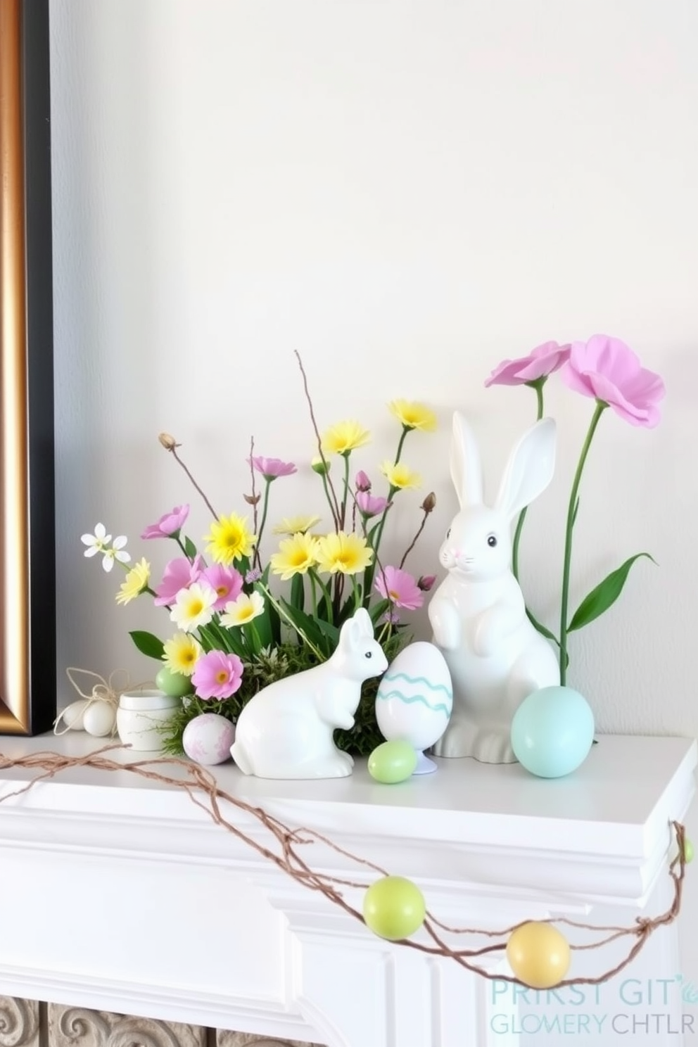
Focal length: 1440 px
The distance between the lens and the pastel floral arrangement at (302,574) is 1369 millimetres.
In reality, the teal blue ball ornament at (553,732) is 67 millimetres wide.
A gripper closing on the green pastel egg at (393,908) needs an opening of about 45 millimetres.
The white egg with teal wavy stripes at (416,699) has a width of 63 millimetres.
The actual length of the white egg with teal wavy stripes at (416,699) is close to 109 millimetres.
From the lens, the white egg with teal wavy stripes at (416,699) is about 1177 millimetres away.
